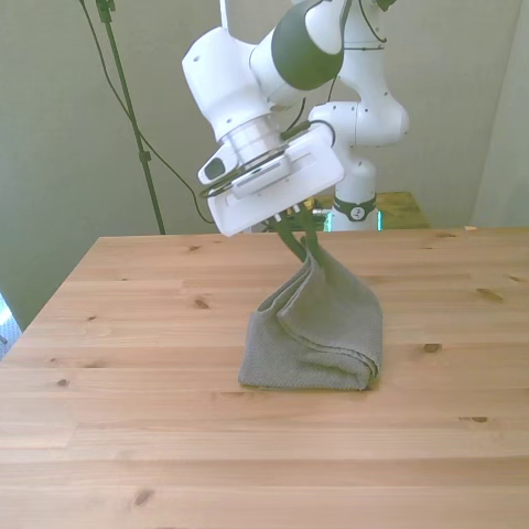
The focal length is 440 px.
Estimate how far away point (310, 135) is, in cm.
59.1
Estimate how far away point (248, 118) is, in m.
0.574
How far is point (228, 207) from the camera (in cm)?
63.2
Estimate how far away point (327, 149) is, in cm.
59.3
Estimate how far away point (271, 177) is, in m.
0.615
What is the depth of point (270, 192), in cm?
61.8
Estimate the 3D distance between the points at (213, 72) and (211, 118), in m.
0.058
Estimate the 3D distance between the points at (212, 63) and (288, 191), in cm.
19.0
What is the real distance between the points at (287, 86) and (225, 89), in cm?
8.4
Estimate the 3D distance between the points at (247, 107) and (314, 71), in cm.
9.8
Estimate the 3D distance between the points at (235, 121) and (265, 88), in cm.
7.7
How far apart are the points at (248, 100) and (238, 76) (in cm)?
3.2
